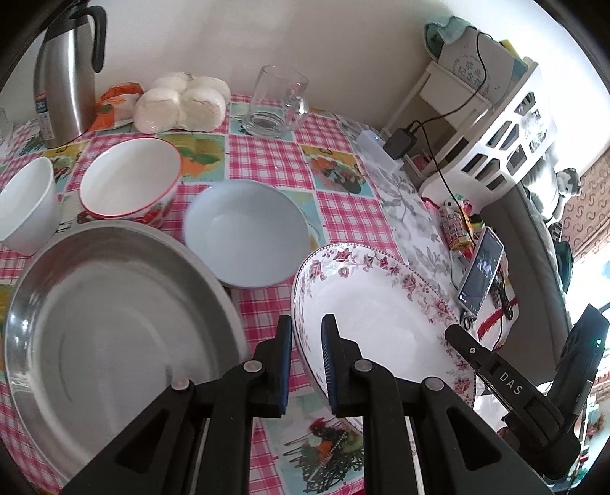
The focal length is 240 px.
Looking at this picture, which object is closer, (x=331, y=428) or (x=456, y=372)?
(x=456, y=372)

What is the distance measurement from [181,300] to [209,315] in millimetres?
33

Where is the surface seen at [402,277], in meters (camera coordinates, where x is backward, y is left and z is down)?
(-0.210, -0.094, 0.015)

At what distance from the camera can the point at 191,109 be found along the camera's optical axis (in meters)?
0.259

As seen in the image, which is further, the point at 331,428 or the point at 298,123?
the point at 298,123

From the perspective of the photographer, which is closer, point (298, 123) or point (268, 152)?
point (298, 123)

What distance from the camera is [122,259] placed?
0.155 meters

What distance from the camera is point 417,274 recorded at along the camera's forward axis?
20.6 cm

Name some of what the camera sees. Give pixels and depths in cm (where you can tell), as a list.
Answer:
- wide steel dish (114, 324): 15.3 cm
- pale blue bowl (244, 232): 22.6 cm
- steel thermos (65, 76)
- red-rimmed bowl (130, 179): 20.8 cm
- white bowl (27, 202)
- white shelf (496, 126)

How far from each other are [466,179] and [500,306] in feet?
1.135

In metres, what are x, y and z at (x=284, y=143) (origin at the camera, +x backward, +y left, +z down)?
(-0.367, 0.033, -0.204)

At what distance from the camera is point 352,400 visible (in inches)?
2.57

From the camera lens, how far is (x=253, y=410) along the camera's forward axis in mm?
64

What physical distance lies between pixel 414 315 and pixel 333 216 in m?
0.176

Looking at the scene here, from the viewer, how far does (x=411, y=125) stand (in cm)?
38.0

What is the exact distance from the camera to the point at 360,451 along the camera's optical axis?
179 millimetres

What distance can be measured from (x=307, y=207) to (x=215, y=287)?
19.2 cm

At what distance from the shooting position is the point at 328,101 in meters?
0.504
